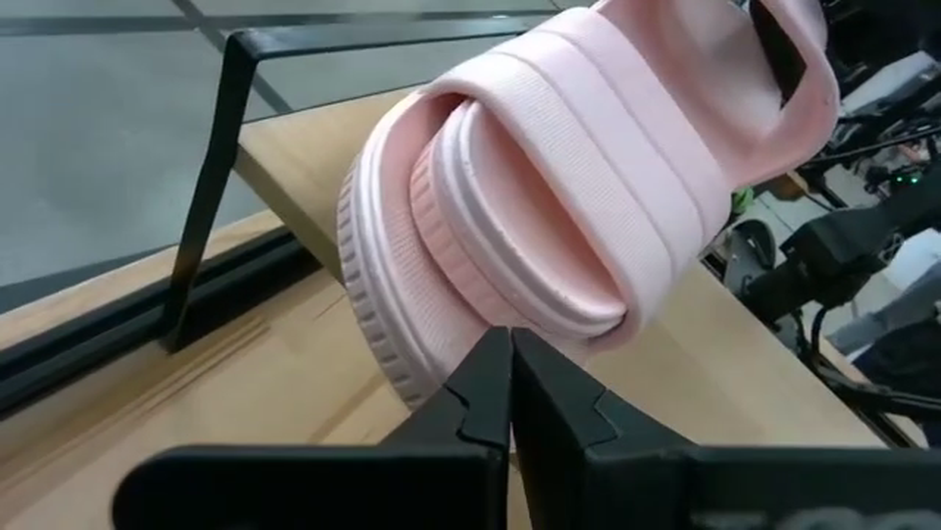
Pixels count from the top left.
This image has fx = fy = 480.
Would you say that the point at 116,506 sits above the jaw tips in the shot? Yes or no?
no
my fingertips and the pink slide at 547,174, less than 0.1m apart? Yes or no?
yes
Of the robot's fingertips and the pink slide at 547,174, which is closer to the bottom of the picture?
the robot's fingertips
